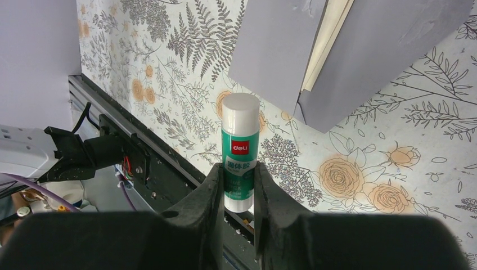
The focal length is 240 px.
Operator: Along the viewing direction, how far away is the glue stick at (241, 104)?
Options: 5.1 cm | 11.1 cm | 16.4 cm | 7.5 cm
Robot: 11.1 cm
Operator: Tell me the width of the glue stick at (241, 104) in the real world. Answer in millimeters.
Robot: 18 mm
